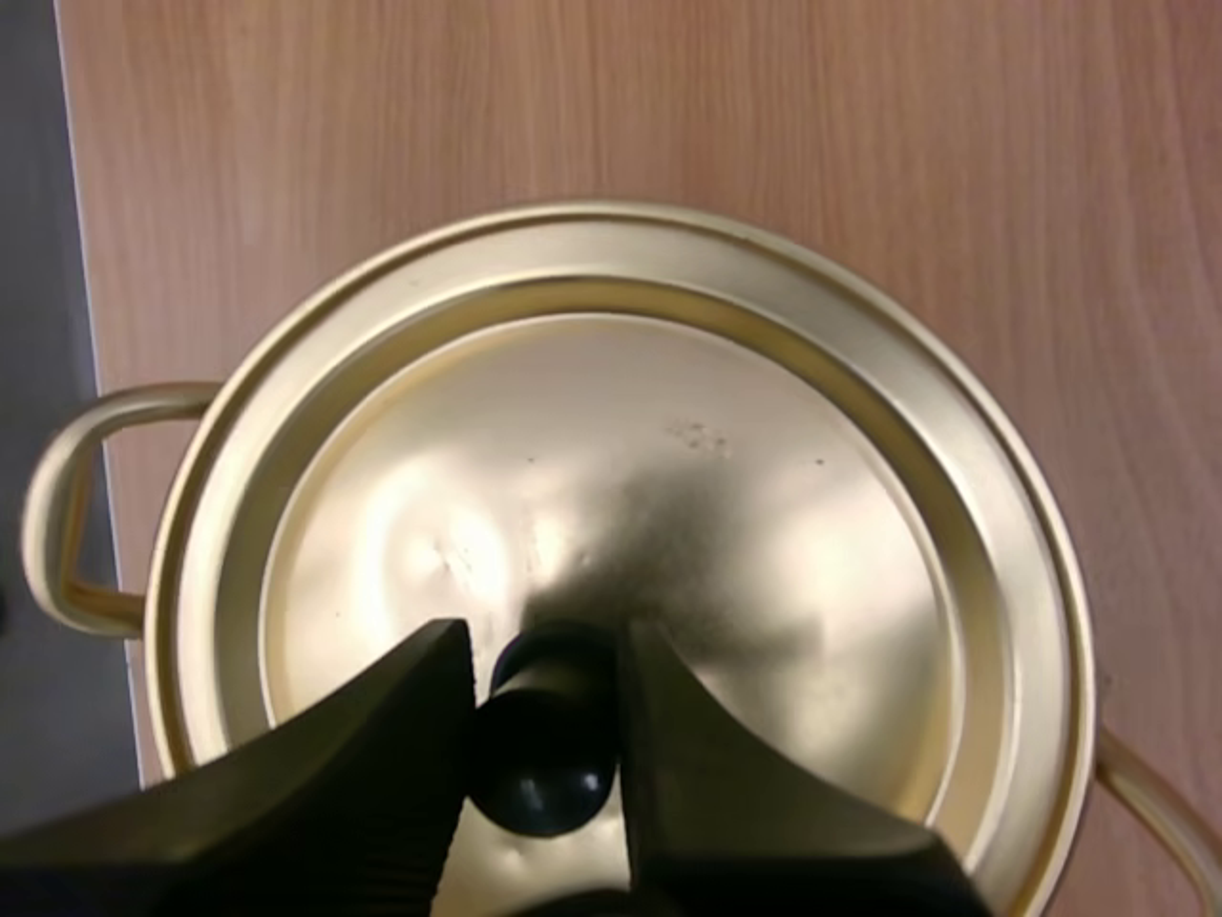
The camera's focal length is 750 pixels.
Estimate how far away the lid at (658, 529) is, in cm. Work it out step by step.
Actual size: about 15.4 cm
Endpoints: (190, 451), (1081, 600)
Size in pixels = sqrt((1081 - 190)^2 + (600 - 451)^2) = 903 px
Distance = focal length * actual size / size in pixels = 750 * 15.4 / 903 = 12.8 cm
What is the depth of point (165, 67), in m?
0.220
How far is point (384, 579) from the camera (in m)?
0.143
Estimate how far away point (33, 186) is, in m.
1.042
